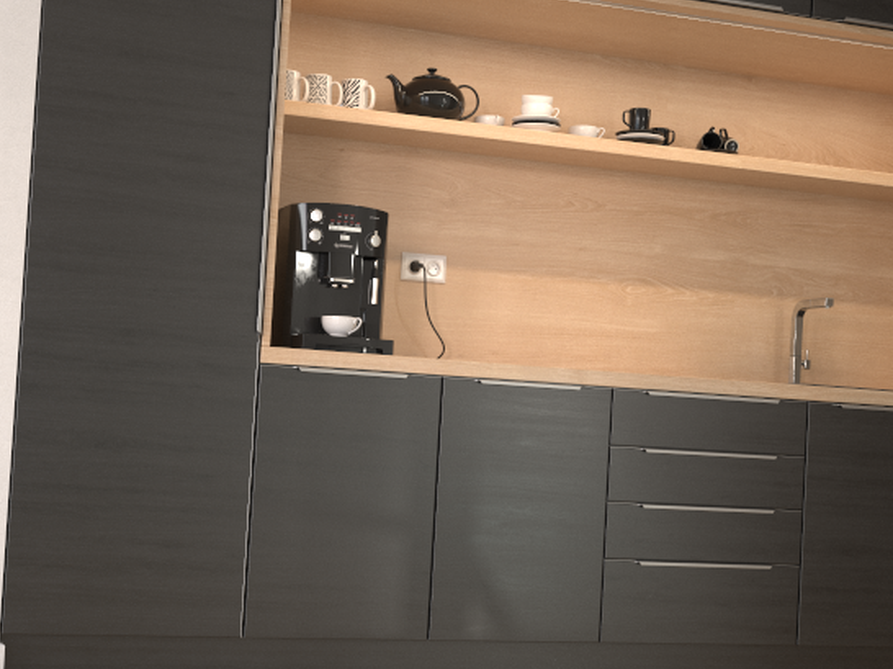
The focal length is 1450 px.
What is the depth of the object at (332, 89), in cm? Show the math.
Edge pixels: (282, 83), (375, 95)
Physical span ≈ 26.9 cm
Apparent span = √((375 − 282)² + (95 − 83)²) = 94 px
Depth = focal length × physical span ÷ apparent span = 1450 × 26.9 ÷ 94 = 414.9 cm
